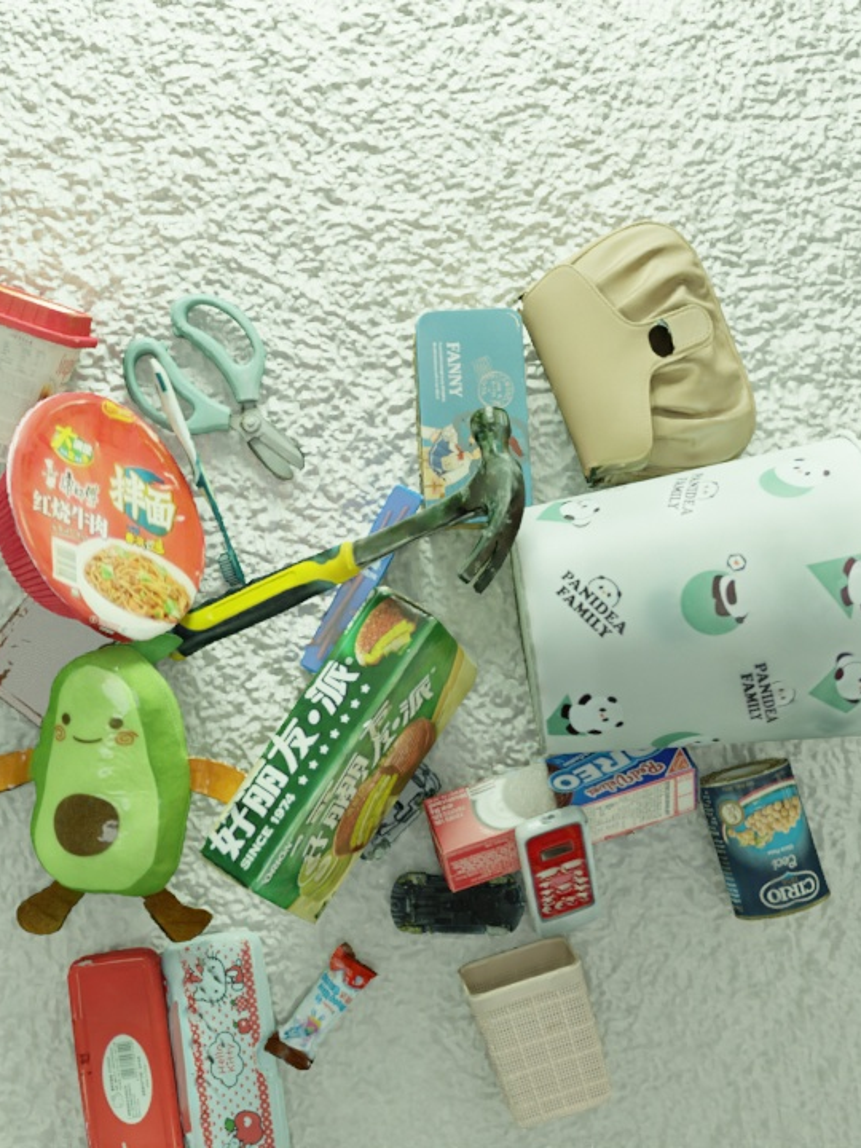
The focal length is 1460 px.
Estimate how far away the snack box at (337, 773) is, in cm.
109.1
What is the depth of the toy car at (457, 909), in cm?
115.0
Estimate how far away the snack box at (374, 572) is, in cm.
113.1
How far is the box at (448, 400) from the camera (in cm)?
115.2
